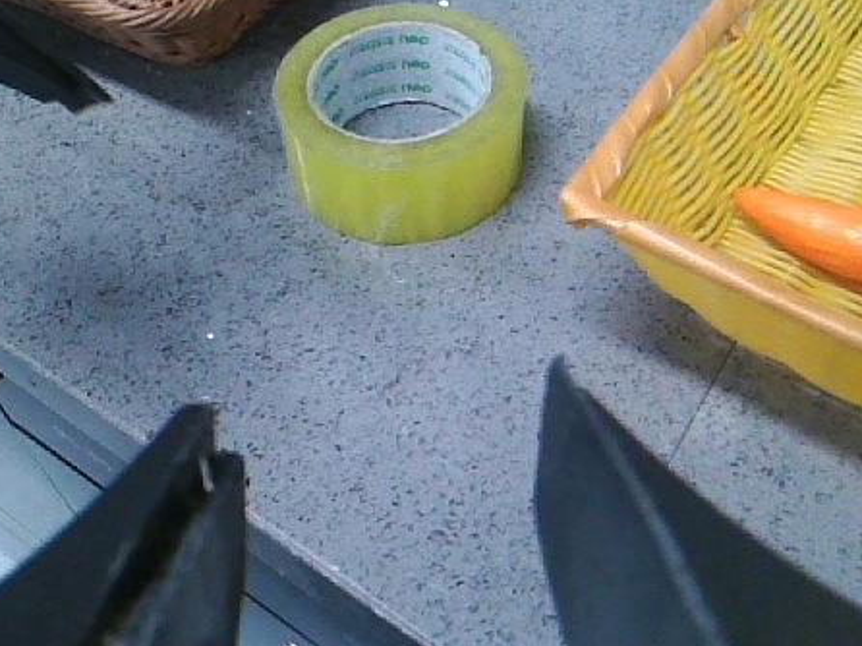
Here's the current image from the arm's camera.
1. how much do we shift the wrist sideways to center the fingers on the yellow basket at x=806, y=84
Estimate: 19.5 centimeters to the right.
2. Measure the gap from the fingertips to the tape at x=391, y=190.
The tape at x=391, y=190 is 28.0 centimeters away.
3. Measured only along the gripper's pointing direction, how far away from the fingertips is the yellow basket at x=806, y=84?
I'd say 33.1 centimeters.
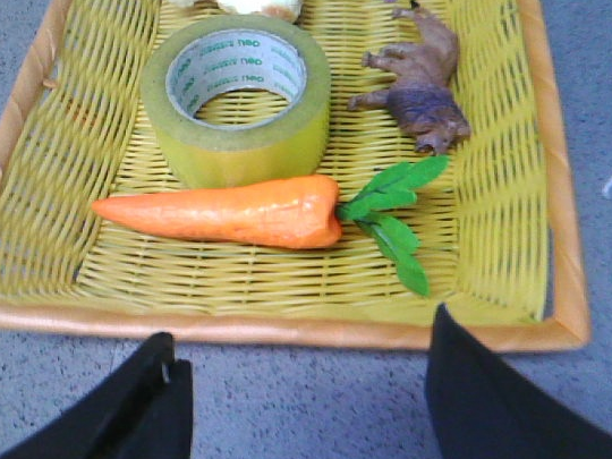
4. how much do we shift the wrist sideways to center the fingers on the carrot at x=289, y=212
Estimate: 0.7 centimeters to the left.
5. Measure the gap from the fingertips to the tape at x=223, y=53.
The tape at x=223, y=53 is 27.7 centimeters away.
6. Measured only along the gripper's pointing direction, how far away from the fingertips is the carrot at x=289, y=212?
I'd say 17.5 centimeters.
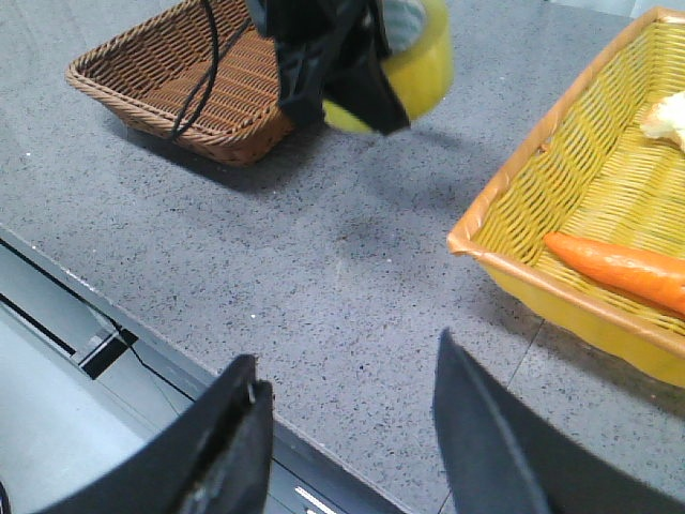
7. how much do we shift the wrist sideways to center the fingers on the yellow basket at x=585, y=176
Estimate: 19.7 centimeters to the right.
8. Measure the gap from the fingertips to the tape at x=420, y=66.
The tape at x=420, y=66 is 27.8 centimeters away.
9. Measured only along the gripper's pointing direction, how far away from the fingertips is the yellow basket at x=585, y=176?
I'd say 33.1 centimeters.
